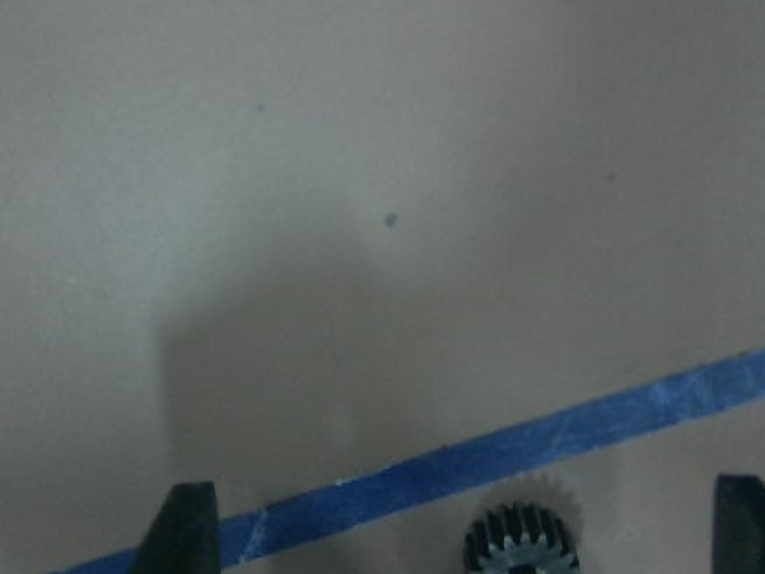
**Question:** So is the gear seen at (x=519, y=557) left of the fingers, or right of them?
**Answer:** Right.

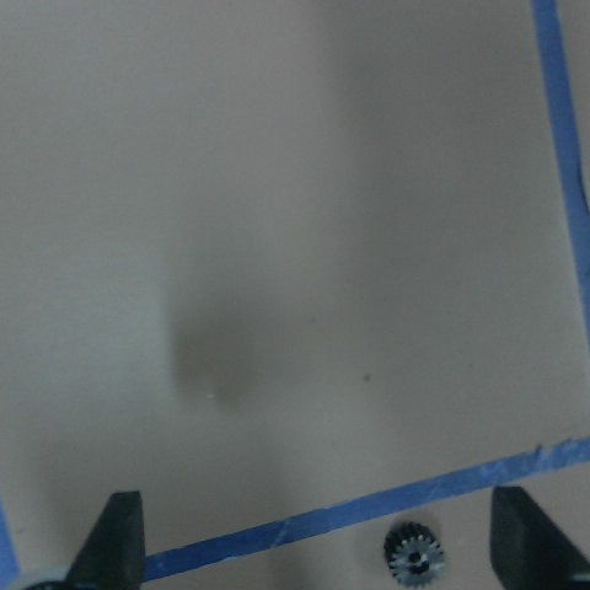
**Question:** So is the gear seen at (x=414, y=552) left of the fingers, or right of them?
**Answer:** Right.

